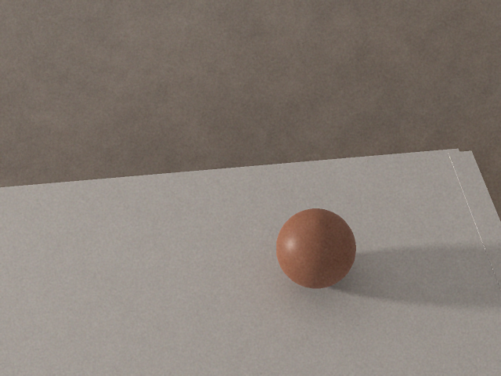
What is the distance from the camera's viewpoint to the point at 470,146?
1260mm

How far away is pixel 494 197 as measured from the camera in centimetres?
137.2

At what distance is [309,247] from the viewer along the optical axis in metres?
0.45

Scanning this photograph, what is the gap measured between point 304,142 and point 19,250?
672 mm

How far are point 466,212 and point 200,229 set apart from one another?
0.16 m

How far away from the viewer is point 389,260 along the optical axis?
0.49 metres

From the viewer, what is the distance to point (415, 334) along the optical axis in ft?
1.49

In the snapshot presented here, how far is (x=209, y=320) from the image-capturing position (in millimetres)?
461

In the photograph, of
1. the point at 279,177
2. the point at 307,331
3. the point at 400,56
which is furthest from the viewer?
the point at 400,56

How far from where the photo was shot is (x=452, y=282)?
1.562 feet

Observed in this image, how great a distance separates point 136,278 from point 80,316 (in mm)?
37

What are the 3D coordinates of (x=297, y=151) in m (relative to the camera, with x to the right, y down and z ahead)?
(0.062, -0.048, 1.137)

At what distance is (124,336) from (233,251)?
8.0cm

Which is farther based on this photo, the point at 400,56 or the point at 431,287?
the point at 400,56

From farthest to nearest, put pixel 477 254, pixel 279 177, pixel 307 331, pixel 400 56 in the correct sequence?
pixel 400 56 → pixel 279 177 → pixel 477 254 → pixel 307 331

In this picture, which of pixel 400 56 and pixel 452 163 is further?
pixel 400 56

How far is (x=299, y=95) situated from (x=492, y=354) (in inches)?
25.95

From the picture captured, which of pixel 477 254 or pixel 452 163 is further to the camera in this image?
pixel 452 163

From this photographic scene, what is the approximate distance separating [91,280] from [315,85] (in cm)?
63.5

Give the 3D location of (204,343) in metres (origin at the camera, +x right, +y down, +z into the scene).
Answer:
(-0.024, 0.080, 0.451)

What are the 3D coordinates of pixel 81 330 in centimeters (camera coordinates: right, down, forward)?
(-8.9, 7.5, 45.7)

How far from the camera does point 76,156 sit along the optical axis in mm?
1010

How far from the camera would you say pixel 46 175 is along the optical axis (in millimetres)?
1013
